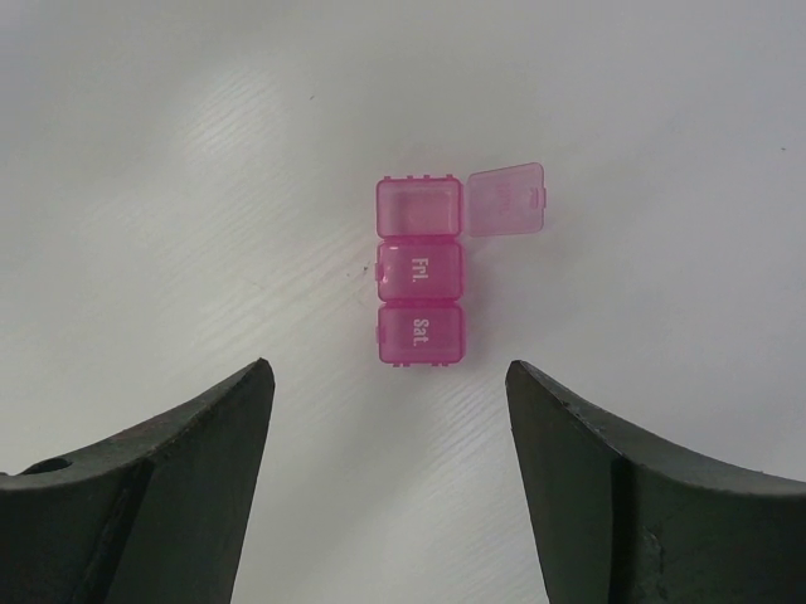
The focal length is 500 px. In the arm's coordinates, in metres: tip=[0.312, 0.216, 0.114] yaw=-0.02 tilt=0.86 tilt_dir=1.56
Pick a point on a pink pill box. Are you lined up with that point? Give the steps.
Pink pill box: at (423, 210)
Spot straight below the gripper: (394, 348)
Gap right in the image ≈ 0.013 m
Gap up in the image ≈ 0.062 m
Image right, in the arm's axes = (cos(yaw), sin(yaw)) = (cos(-0.02), sin(-0.02)) = (1.000, -0.020)
Image up, in the arm's axes = (-sin(yaw), cos(yaw)) = (0.020, 1.000)
Move = gap right × image right + gap up × image up = 0.013 × (1.000, -0.020) + 0.062 × (0.020, 1.000) = (0.014, 0.062) m
Goal = tip + move = (0.312, 0.216) + (0.014, 0.062) = (0.326, 0.278) m
Length of the move = √(0.014² + 0.062²) = 0.064 m
Lined up (within 0.02 m)? 0.064 ≥ 0.02, so no
